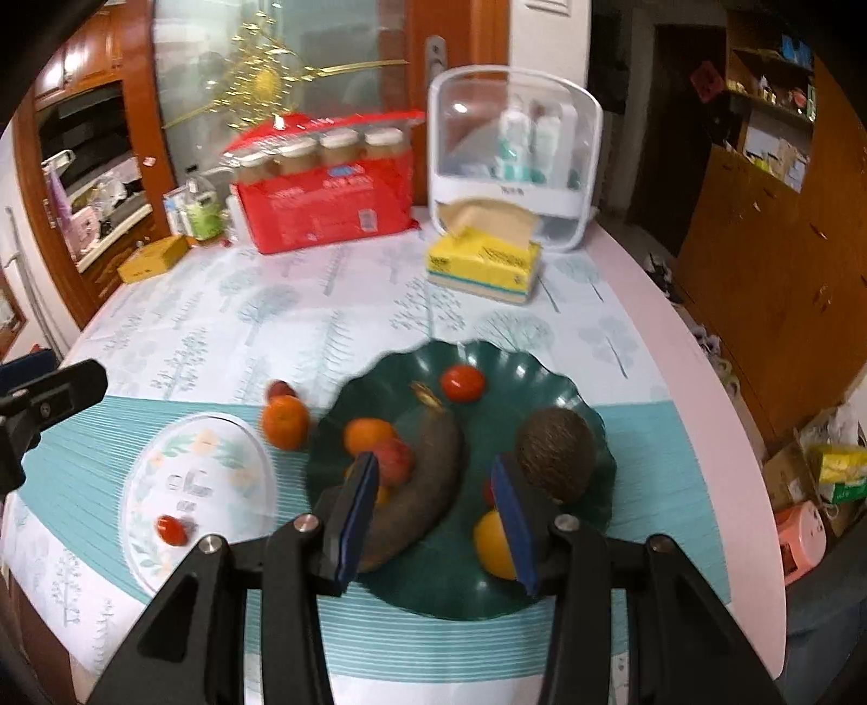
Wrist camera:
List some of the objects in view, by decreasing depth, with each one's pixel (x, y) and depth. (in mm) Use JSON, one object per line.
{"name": "green bottle", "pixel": [202, 205], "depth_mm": 504}
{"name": "red plastic drink package", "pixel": [301, 181], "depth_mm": 414}
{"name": "white clear storage box", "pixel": [530, 140], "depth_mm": 397}
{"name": "yellow tissue pack", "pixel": [469, 258], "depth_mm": 382}
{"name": "red tomato", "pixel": [462, 384], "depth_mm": 280}
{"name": "white floral oval plate", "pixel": [212, 472], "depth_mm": 247}
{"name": "orange fruit", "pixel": [284, 422], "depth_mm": 247}
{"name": "orange fruit", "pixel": [362, 434], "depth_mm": 238}
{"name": "brown banana", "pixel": [433, 487], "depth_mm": 211}
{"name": "dark avocado", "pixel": [555, 449], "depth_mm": 206}
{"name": "dark green plate", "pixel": [441, 576], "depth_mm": 192}
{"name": "orange fruit", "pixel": [493, 551], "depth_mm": 177}

